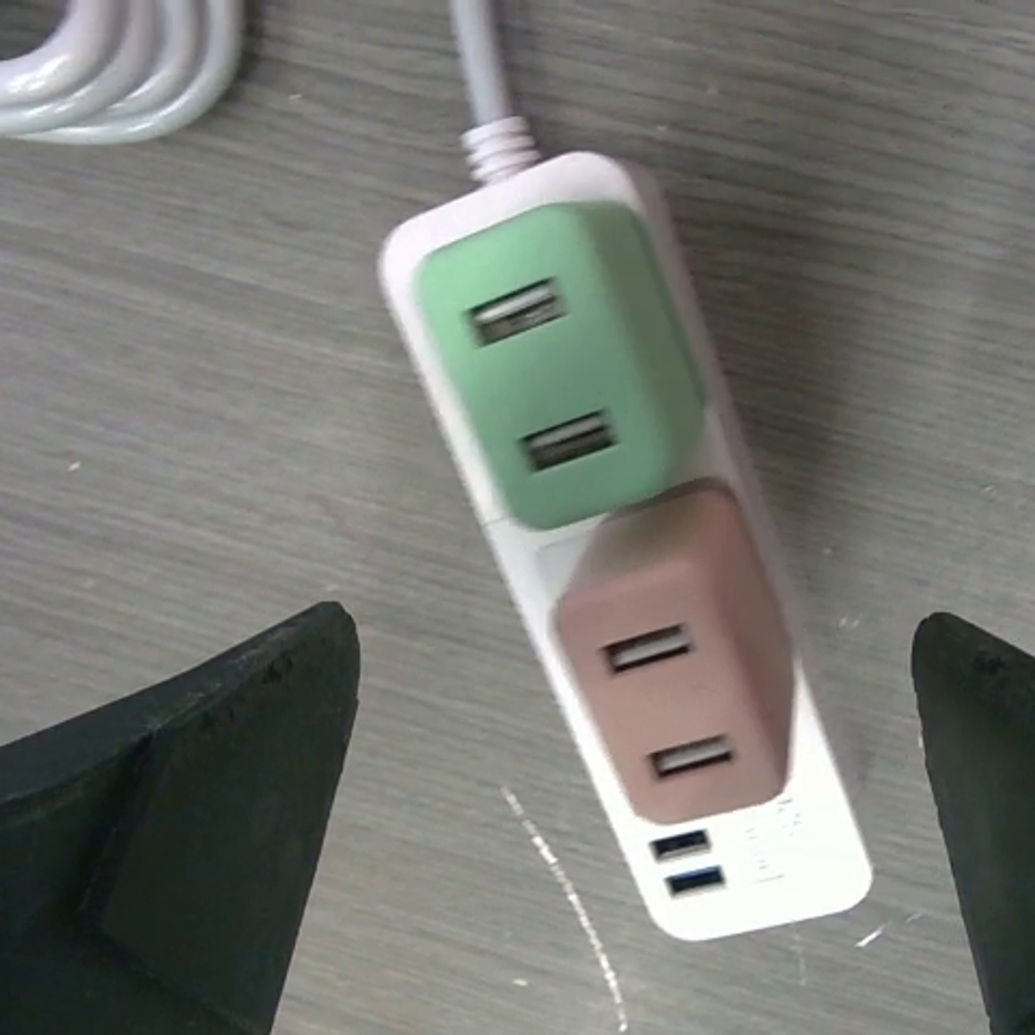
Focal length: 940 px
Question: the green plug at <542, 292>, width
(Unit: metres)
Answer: 0.030

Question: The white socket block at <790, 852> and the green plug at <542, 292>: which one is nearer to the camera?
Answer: green plug

